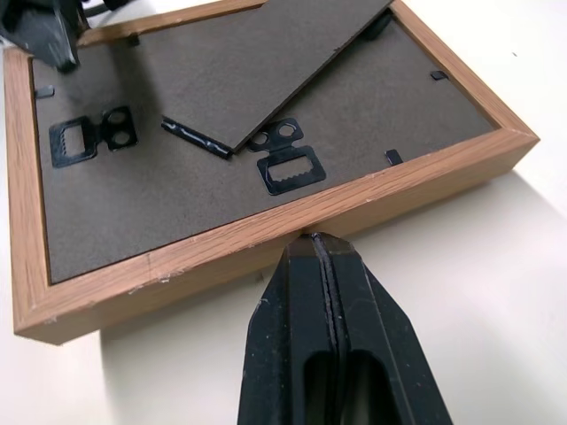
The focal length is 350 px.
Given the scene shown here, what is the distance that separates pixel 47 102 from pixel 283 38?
0.324ft

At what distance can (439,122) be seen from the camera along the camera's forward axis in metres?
0.134

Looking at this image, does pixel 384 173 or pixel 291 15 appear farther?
pixel 291 15

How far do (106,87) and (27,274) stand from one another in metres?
0.081

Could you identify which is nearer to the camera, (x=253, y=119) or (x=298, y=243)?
(x=298, y=243)

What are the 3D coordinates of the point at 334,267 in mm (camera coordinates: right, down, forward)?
(11, 12, 73)

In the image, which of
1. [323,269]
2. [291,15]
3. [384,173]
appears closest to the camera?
[323,269]

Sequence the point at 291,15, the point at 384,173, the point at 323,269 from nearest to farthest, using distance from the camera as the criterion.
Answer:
the point at 323,269 → the point at 384,173 → the point at 291,15

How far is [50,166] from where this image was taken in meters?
0.116

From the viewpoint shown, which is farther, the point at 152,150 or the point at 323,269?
the point at 152,150

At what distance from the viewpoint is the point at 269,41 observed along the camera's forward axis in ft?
0.496

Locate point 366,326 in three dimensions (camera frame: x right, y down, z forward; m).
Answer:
(0.015, 0.020, 0.061)

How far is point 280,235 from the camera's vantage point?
0.100m

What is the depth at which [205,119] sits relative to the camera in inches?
4.98

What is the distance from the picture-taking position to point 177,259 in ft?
0.312

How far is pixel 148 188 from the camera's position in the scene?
0.110m

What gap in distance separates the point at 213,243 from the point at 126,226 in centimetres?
2.7

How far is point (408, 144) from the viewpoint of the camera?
127 millimetres

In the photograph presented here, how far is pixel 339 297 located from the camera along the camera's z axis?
66 mm

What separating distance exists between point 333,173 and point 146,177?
0.061 m

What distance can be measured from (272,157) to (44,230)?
73 millimetres

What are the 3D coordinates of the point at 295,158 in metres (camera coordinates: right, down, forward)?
(0.006, -0.018, 0.121)
